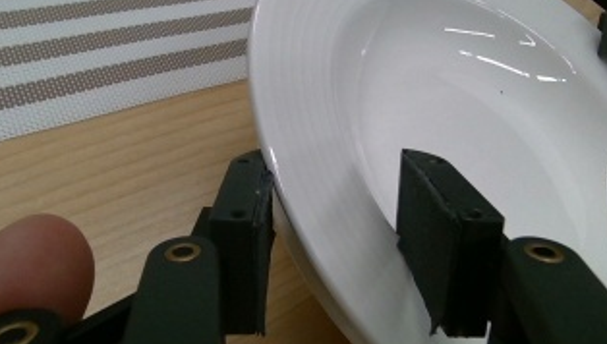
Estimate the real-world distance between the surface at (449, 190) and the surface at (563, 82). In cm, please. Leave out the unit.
16.2
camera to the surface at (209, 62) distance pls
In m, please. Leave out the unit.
0.207
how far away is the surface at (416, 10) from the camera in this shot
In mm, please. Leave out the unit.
182
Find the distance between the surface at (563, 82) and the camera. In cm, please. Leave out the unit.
20.1
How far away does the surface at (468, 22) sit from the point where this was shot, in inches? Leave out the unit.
7.6
